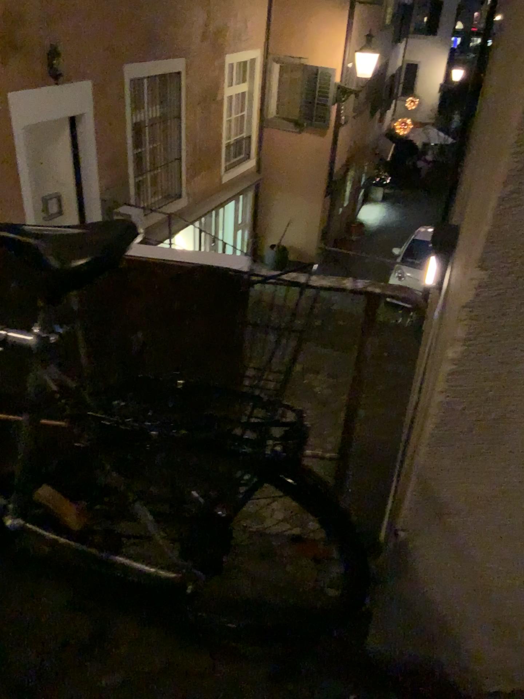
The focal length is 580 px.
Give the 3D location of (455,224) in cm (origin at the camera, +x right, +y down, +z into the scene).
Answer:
(61, -37, 183)

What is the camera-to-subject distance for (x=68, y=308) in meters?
1.25

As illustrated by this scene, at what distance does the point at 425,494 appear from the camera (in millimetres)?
1095

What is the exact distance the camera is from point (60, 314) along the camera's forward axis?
1.25m

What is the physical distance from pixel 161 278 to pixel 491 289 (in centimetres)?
64

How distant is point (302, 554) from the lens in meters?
1.50

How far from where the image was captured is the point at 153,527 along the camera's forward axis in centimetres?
116

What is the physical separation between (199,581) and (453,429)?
2.82 ft

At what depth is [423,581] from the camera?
1205 millimetres

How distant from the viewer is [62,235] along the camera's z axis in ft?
2.74

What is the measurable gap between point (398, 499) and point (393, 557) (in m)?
0.16

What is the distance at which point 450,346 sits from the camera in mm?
967

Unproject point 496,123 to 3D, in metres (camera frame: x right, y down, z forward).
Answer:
(0.38, -0.35, 0.93)

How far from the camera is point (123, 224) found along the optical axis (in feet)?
2.70

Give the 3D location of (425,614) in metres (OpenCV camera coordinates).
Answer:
(0.35, 0.58, 1.25)

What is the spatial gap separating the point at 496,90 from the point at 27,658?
154cm
